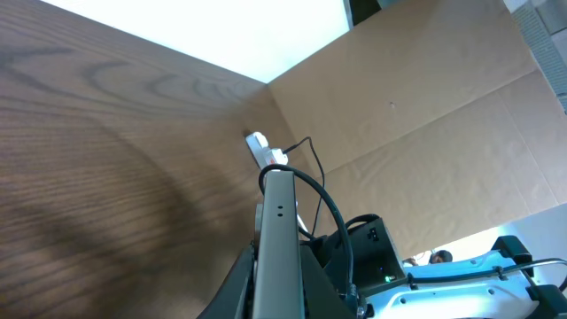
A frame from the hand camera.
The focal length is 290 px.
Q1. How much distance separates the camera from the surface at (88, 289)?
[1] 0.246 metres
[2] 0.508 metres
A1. [1]

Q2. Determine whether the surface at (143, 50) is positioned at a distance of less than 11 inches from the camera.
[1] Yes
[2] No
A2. [2]

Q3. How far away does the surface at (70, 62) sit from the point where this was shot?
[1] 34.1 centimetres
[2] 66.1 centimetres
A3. [1]

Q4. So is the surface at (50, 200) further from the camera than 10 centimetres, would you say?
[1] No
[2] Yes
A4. [2]

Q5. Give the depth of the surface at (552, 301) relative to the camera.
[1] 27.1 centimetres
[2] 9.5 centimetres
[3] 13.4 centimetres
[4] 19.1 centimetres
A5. [1]

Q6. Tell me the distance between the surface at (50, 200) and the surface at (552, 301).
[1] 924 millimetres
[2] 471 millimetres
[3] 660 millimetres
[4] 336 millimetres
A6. [2]

